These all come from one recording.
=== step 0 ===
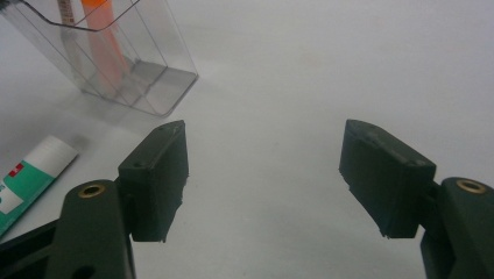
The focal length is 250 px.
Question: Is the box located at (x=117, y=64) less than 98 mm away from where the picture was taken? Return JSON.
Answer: {"estimate": false}

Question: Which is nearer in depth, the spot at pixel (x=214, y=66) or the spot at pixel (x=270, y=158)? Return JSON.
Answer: {"estimate": "spot at pixel (x=270, y=158)"}

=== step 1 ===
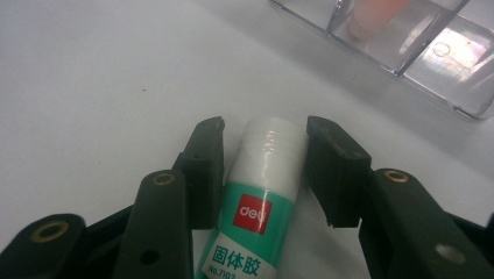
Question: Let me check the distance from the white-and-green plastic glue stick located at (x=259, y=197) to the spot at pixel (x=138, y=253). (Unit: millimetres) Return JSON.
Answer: {"estimate_mm": 44}

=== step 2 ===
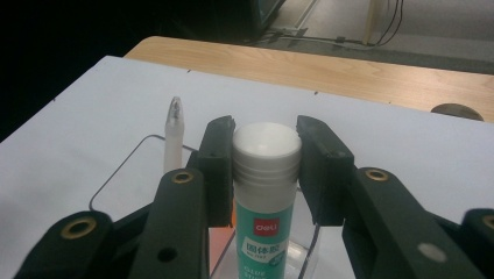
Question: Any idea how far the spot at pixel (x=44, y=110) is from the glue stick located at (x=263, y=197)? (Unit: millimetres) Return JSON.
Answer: {"estimate_mm": 463}

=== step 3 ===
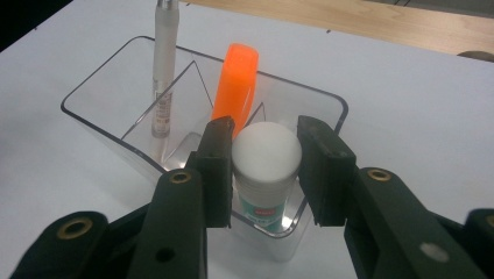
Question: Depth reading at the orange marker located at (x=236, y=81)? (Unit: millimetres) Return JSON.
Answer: {"estimate_mm": 102}

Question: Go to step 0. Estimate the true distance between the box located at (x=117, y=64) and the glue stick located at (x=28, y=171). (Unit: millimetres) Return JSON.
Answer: {"estimate_mm": 105}

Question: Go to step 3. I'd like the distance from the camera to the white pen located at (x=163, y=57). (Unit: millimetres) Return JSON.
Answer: {"estimate_mm": 135}

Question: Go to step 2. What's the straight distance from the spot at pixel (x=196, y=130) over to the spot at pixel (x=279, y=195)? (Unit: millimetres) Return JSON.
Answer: {"estimate_mm": 235}

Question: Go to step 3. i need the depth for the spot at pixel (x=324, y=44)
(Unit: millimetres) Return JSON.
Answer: {"estimate_mm": 272}

